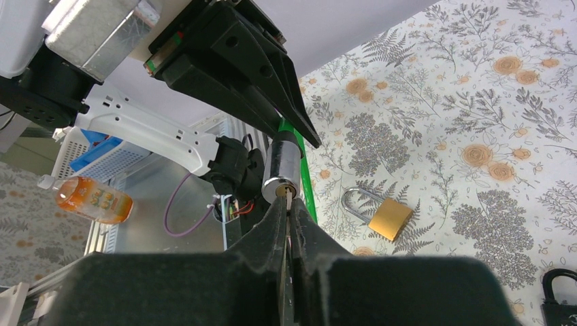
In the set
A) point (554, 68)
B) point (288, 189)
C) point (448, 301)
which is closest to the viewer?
point (448, 301)

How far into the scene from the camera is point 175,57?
0.544 ft

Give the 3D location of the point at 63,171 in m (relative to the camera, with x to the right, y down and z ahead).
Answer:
(-0.712, 0.016, 0.910)

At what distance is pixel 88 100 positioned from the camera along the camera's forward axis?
0.40 meters

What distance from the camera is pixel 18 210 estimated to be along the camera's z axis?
69.70 inches

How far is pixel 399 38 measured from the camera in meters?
0.64

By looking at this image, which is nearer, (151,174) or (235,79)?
(235,79)

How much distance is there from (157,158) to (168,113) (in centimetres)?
14.3

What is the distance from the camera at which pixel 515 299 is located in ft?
1.15

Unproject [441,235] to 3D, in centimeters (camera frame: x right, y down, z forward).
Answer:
(21.5, 9.9, 41.9)

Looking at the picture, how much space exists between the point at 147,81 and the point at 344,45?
1.608ft

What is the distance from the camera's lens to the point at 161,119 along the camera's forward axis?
457 millimetres

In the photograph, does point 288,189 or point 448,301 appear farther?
point 288,189

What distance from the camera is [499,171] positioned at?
424 millimetres

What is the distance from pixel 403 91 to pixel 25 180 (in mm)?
2330

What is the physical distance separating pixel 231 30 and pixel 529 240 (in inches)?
16.93

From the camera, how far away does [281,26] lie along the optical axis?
0.68 metres
